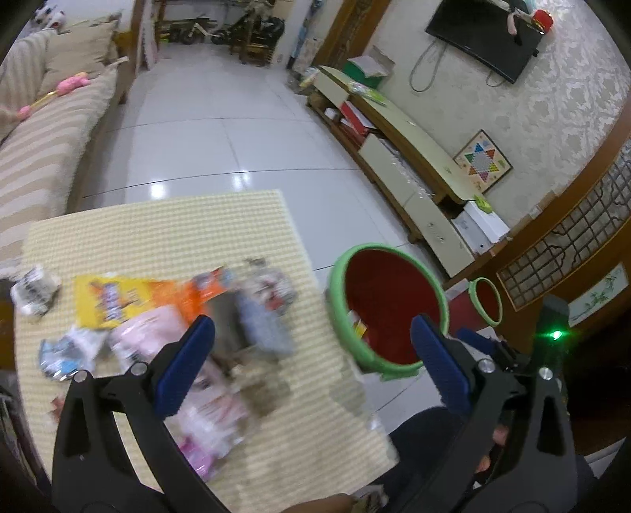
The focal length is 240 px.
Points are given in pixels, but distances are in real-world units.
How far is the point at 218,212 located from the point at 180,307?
0.200 meters

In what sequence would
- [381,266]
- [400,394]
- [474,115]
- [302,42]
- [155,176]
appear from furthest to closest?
[302,42] → [474,115] → [155,176] → [400,394] → [381,266]

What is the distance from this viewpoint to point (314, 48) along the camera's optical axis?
199.3 cm

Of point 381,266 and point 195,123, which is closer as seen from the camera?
point 381,266

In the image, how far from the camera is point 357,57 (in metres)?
1.482

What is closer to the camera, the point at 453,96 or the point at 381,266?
the point at 381,266

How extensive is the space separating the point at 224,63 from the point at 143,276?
9.507 ft

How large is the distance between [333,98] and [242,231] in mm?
1549

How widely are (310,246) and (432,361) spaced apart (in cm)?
92.6

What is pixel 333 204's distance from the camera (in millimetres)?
1207

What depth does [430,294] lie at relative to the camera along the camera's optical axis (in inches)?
17.06

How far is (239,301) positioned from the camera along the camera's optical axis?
0.617ft

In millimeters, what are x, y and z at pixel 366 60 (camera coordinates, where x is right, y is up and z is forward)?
(419, 1492, 1467)

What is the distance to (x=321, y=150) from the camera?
1466 mm

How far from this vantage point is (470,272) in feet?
3.194

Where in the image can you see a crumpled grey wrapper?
[264,315]

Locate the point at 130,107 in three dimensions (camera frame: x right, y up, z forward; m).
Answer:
(-1.319, 1.011, 1.136)

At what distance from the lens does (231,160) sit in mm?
1134

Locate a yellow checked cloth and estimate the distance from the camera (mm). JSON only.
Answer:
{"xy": [165, 220], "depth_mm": 345}
